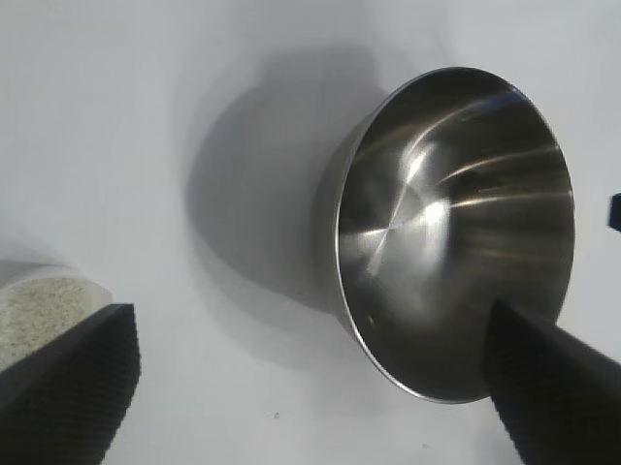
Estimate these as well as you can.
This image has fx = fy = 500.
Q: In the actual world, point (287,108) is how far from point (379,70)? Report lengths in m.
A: roughly 0.091 metres
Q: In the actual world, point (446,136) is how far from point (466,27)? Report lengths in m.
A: roughly 0.138 metres
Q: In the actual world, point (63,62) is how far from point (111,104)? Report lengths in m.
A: roughly 0.034 metres
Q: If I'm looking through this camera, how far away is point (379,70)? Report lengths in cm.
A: roughly 40.8 centimetres
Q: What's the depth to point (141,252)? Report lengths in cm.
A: roughly 32.1 centimetres
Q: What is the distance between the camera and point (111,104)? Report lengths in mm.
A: roughly 313 millimetres
